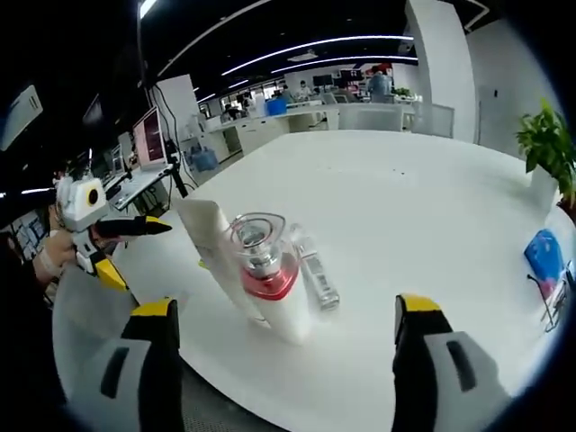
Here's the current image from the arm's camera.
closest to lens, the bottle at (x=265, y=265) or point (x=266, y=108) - the bottle at (x=265, y=265)
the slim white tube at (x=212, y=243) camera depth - 132 millimetres
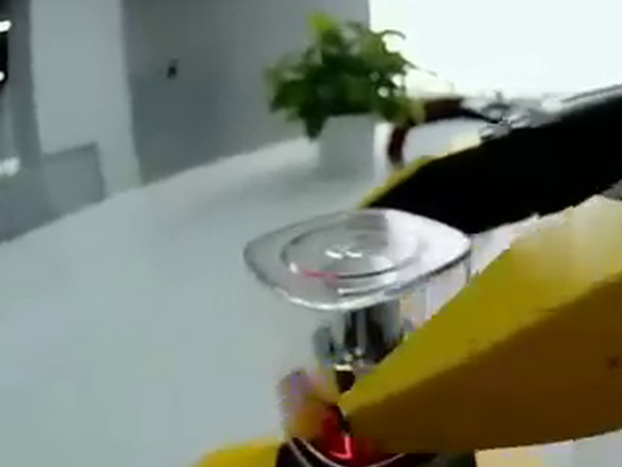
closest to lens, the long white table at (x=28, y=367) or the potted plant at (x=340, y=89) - the long white table
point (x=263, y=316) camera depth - 381 millimetres
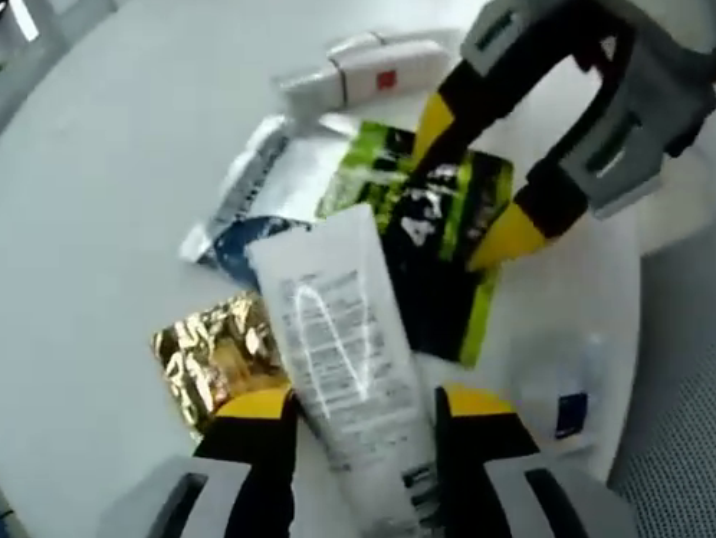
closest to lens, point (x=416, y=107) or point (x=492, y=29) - point (x=492, y=29)
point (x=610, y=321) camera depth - 131 millimetres
